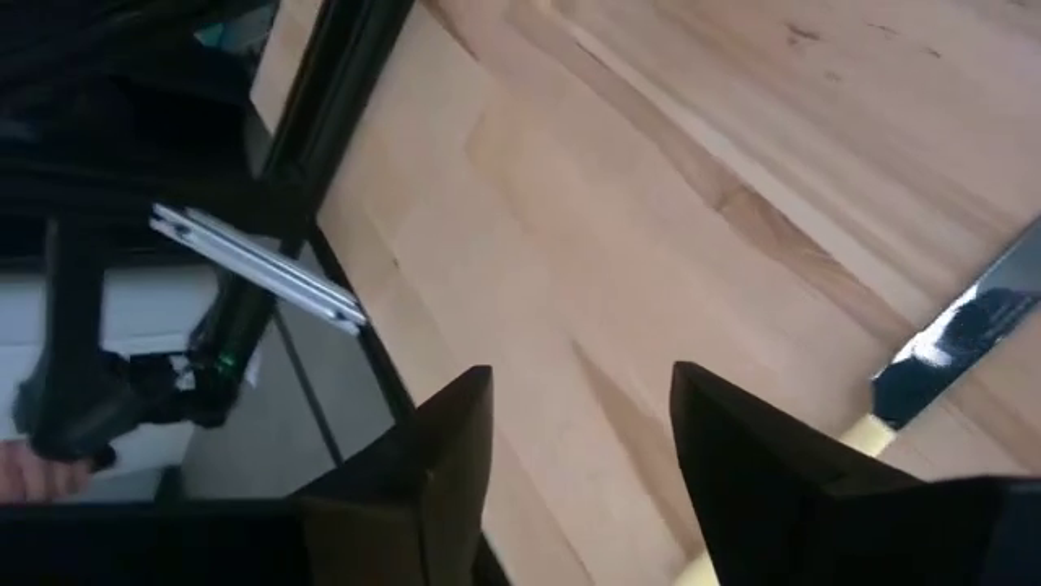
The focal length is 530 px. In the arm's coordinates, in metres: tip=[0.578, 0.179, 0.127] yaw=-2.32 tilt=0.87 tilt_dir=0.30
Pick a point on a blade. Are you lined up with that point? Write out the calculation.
Blade: at (960, 332)
Spot straight below the gripper: (791, 353)
Gap right in the picture ≈ 0.048 m
Gap up in the picture ≈ 0.008 m
Picture right, in the arm's axes = (cos(yaw), sin(yaw)) = (cos(-2.32), sin(-2.32)) = (-0.681, -0.732)
Picture up, in the arm's axes = (-sin(yaw), cos(yaw)) = (0.732, -0.681)
Move = gap right × picture right + gap up × picture up = 0.048 × (-0.681, -0.732) + 0.008 × (0.732, -0.681) = (-0.027, -0.041) m
New position = tip + move = (0.578, 0.179) + (-0.027, -0.041) = (0.551, 0.138) m
Distance to move = √((-0.027)² + (-0.041)²) = 0.049 m
Lined up (within 0.02 m)? 0.049 ≥ 0.02, so no
